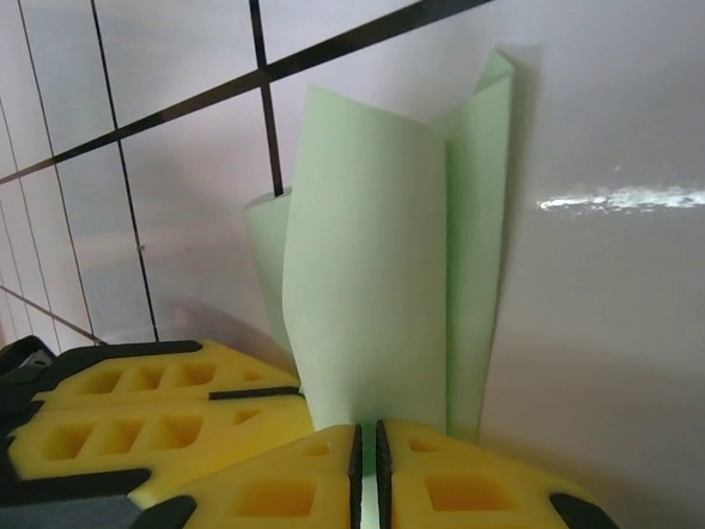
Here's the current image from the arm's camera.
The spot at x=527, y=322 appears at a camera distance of 7.5 centimeters.
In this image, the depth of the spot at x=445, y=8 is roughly 7.4 centimeters.
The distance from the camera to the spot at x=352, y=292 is 8.8 centimeters.
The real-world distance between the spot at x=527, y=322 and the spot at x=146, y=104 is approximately 14.2 centimeters.
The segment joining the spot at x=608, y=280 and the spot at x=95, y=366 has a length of 12.3 centimeters.
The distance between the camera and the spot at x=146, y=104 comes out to 15.8 centimeters.
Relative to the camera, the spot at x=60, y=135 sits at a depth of 23.5 centimeters.
